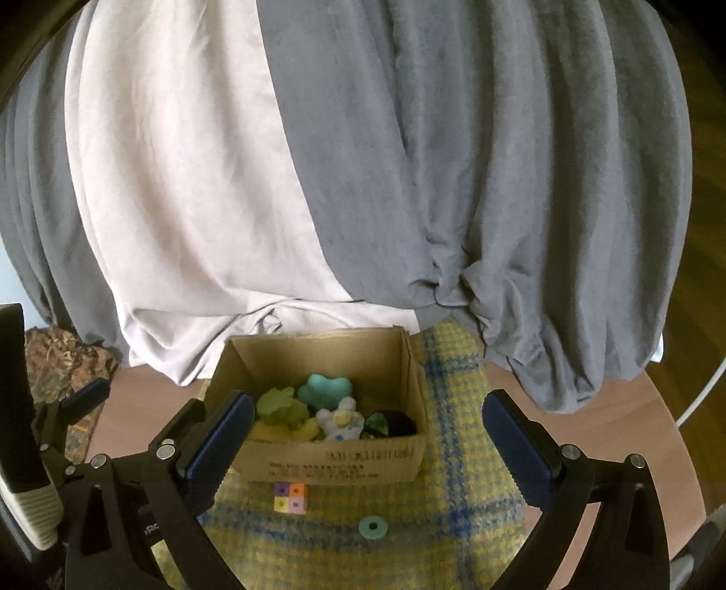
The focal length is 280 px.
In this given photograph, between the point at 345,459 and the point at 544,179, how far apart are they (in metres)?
0.473

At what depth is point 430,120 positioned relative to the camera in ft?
0.969

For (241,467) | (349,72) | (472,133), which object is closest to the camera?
(349,72)

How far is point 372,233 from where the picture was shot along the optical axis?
39.0cm

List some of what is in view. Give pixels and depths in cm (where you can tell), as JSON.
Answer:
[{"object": "teal ring", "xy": [372, 526]}, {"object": "cardboard box", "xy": [335, 461], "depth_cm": 24.8}]

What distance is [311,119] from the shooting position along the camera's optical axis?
0.305 metres

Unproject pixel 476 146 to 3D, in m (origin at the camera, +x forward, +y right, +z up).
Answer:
(0.361, 0.175, 0.259)

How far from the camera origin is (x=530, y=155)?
0.258 metres

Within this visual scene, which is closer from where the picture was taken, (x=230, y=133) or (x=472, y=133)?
(x=230, y=133)

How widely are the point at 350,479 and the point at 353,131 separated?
1.382ft

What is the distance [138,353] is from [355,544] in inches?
18.79

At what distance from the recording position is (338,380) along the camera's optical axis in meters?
0.375

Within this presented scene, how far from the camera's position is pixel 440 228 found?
39.7cm

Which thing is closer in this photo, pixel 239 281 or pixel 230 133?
pixel 230 133

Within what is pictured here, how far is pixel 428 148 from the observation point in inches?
12.51

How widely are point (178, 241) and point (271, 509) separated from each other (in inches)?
16.99

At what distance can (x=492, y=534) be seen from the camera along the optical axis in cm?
23.4

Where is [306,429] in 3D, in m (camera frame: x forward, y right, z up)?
(0.326, -0.074, -0.149)
